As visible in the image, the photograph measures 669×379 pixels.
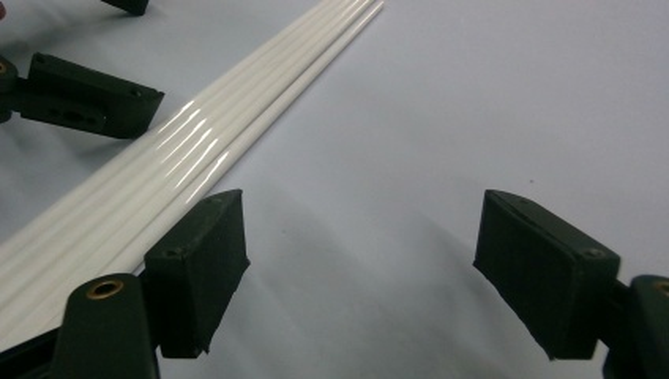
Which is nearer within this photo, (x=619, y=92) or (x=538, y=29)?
(x=619, y=92)

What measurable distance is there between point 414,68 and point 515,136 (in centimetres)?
5.3

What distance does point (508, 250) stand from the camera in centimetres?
8.1

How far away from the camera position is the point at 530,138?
134mm

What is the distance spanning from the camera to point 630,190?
0.398ft

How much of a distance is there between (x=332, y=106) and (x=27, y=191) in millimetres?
123

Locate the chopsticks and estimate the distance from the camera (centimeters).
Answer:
(190, 158), 13.3 centimeters

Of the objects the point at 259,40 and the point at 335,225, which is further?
the point at 259,40

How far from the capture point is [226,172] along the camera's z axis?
13.1 centimetres

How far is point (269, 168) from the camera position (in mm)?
132

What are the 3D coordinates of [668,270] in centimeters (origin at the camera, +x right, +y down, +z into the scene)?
(10.6, 2.5, 10.7)

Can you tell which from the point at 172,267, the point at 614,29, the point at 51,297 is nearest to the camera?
the point at 172,267

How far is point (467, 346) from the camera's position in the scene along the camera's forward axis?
9.9 cm

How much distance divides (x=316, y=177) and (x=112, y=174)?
77mm

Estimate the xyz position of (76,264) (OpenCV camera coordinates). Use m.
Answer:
(-0.085, 0.025, 0.113)

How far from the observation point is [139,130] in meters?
0.136

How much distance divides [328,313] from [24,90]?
4.71 inches

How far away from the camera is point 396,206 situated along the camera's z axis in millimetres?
122
